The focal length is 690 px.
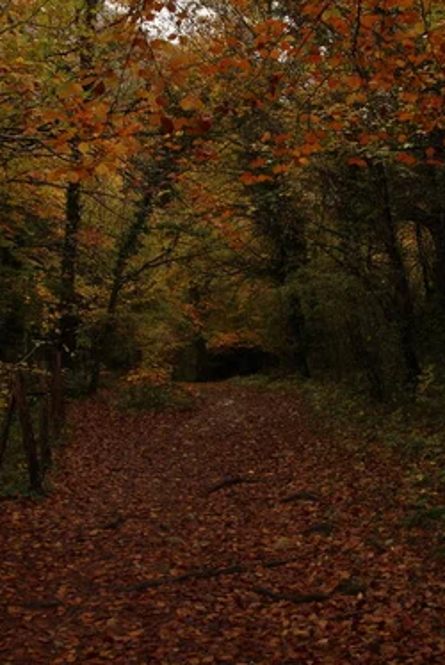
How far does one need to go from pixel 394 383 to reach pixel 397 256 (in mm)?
2719

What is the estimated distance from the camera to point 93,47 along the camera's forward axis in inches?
452

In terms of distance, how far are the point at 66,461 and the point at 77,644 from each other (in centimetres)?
688

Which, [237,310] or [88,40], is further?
[237,310]

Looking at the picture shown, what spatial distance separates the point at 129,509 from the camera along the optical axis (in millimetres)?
10285

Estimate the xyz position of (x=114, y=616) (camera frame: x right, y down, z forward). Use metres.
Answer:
(-1.06, 2.78, 6.82)

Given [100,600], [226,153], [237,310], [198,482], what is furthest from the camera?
[237,310]

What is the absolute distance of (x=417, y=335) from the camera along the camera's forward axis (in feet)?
47.4

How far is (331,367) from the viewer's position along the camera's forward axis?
20636 mm

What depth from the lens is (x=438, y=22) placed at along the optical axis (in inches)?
305

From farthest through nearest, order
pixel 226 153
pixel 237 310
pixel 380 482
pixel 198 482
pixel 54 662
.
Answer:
1. pixel 237 310
2. pixel 226 153
3. pixel 198 482
4. pixel 380 482
5. pixel 54 662

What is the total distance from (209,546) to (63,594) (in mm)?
1960

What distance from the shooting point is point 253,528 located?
9.03 meters

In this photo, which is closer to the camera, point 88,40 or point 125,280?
point 88,40

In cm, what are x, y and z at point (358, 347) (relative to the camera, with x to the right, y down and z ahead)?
(282, 31, 1447)

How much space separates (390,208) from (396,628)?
8325 millimetres

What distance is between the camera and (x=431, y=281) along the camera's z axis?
58.4ft

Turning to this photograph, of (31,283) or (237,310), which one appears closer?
(31,283)

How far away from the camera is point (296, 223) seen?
15.5m

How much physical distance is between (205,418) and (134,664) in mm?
12210

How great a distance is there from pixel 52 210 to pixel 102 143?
415 inches

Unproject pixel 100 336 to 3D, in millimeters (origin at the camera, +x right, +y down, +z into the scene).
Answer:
(-3425, 118, 19363)
